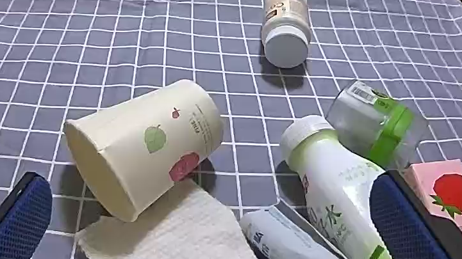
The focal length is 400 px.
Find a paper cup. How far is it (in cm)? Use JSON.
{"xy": [132, 149], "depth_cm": 21.1}
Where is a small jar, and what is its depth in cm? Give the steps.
Location: (286, 37)
Edges: (263, 27), (311, 27)
Size in pixels = 311 - 263 = 48 px
Actual size ~ 4.5 cm
Depth = focal length * actual size / size in pixels = 400 * 4.5 / 48 = 37.5 cm
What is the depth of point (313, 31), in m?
0.42
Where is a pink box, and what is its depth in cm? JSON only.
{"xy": [446, 190], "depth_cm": 21.7}
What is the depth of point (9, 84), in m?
0.32
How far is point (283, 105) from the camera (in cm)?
32.8
